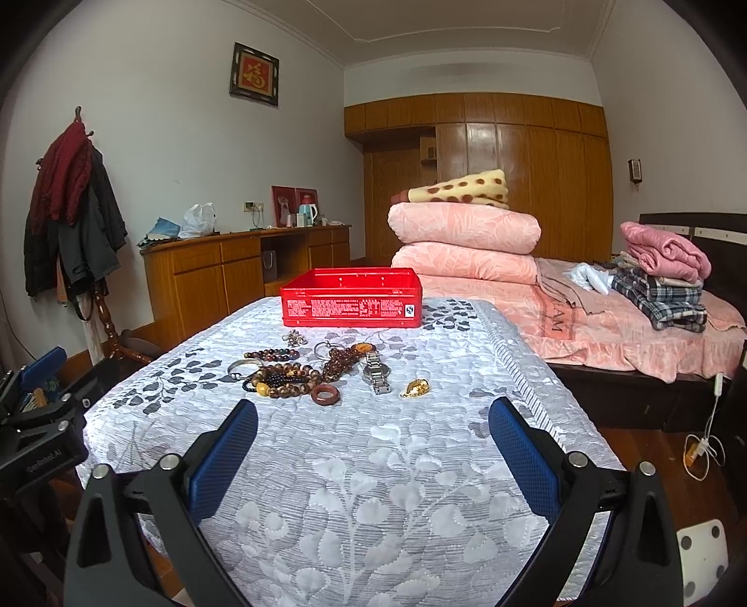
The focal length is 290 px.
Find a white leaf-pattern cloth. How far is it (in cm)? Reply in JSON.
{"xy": [387, 500], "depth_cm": 16.4}
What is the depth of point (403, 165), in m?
3.909
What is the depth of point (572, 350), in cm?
80.7
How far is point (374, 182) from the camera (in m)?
4.211
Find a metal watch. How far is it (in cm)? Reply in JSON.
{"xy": [374, 371], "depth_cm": 33.3}
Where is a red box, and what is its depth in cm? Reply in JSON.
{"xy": [325, 296], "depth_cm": 47.7}
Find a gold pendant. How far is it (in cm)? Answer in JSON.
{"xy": [419, 386], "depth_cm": 30.3}
